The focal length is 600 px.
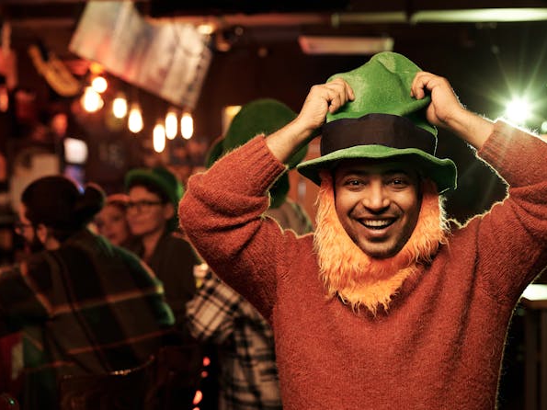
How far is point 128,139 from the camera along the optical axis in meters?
9.55

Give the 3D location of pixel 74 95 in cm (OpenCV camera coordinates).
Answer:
(-297, -163, 885)

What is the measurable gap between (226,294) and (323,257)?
3.34ft

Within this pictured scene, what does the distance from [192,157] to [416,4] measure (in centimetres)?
472

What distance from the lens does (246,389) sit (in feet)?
8.07

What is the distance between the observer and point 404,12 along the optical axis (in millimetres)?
5102

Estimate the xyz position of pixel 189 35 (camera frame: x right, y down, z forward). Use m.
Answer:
(-0.90, -1.82, 6.42)

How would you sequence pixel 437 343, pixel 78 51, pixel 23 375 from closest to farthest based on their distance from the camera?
pixel 437 343, pixel 23 375, pixel 78 51

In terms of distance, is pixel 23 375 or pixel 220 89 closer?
pixel 23 375

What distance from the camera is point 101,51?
4.96m

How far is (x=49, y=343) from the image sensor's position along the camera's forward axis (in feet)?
9.23

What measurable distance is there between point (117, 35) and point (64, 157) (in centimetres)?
470

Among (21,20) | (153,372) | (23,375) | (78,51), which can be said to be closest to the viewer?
(153,372)

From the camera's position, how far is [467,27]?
21.6 ft

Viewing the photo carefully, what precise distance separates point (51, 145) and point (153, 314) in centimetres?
711

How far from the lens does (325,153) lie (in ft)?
5.18

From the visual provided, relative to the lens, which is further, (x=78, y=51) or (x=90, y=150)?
(x=90, y=150)

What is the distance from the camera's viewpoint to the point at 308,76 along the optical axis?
339 inches

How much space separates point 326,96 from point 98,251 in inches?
70.3

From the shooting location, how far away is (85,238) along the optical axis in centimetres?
294

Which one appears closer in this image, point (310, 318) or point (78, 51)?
point (310, 318)

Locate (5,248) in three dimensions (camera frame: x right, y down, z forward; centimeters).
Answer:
(-383, 62, 846)

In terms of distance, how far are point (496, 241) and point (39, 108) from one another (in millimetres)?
9686
